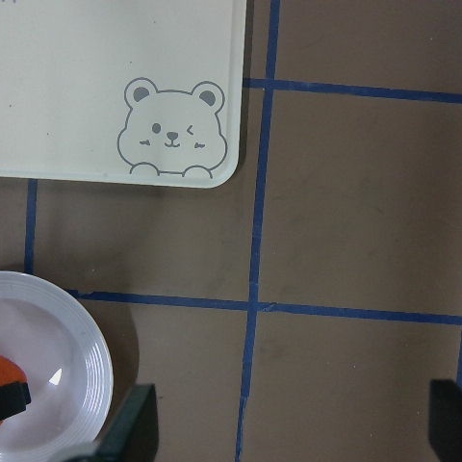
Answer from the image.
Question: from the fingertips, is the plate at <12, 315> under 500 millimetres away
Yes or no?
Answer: yes

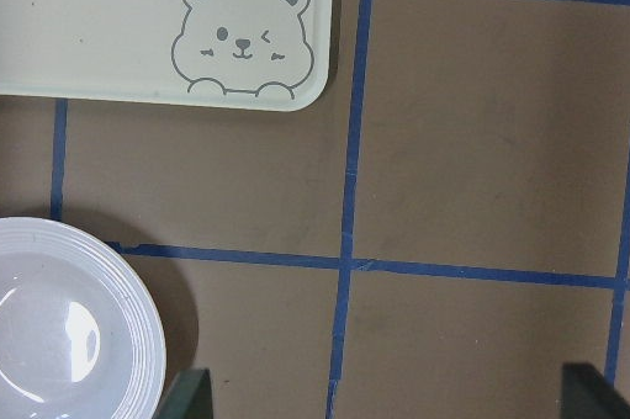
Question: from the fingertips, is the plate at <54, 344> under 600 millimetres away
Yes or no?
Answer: yes

